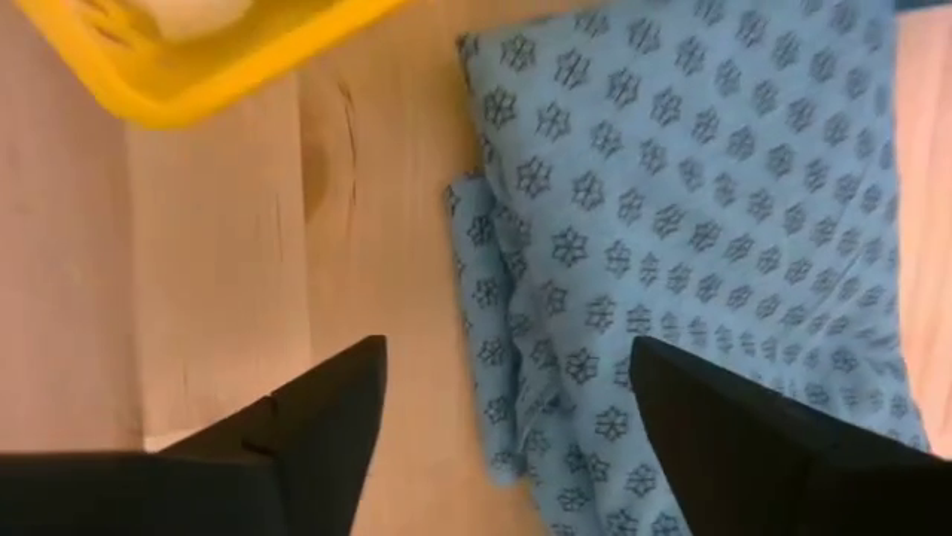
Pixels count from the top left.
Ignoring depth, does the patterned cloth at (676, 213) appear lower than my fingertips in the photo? No.
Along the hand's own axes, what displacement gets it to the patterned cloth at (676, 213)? Right 5.2 centimetres, then up 2.1 centimetres, then forward 4.7 centimetres.
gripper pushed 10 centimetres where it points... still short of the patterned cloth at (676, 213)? No.
